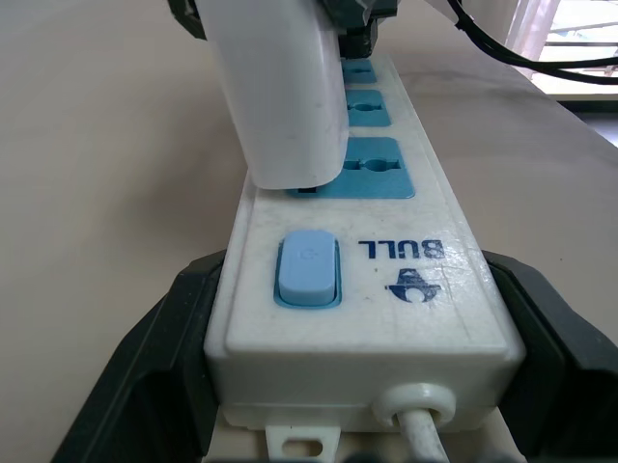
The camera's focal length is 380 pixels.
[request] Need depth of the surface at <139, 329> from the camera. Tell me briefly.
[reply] The camera is 6.6 cm from the surface at <139, 329>.
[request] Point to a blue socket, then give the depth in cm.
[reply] <378, 169>, 11.0 cm
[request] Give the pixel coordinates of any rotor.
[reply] No rotor in view, so I can't say.
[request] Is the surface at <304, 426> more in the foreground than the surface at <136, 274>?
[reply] Yes.
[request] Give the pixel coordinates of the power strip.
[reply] <405, 289>
